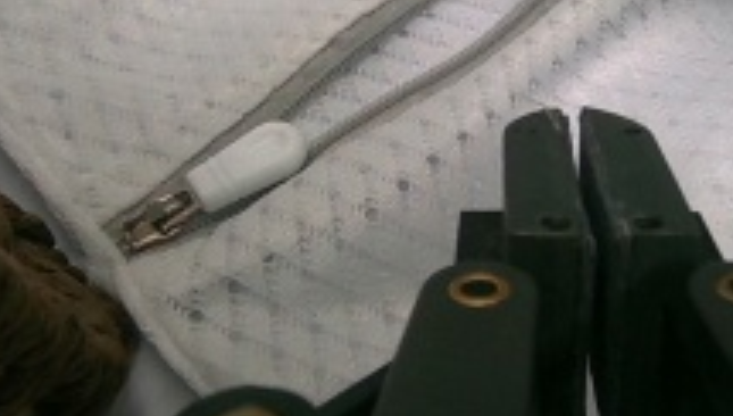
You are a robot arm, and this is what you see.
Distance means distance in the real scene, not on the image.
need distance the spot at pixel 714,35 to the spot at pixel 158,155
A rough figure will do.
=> 4 in
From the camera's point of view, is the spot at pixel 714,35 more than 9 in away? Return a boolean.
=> False
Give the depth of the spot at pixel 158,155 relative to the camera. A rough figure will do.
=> 5 in
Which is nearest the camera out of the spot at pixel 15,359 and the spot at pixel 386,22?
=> The spot at pixel 15,359
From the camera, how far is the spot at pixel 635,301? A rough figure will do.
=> 3 in
